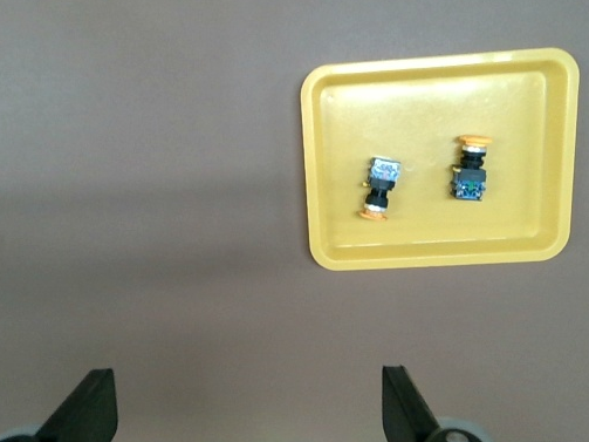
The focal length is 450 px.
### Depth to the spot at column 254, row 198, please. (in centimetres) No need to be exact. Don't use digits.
Sixty-two centimetres

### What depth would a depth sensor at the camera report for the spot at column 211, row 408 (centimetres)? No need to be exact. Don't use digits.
Sixty-nine centimetres

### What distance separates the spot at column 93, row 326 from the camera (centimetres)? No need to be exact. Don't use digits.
Sixty-seven centimetres

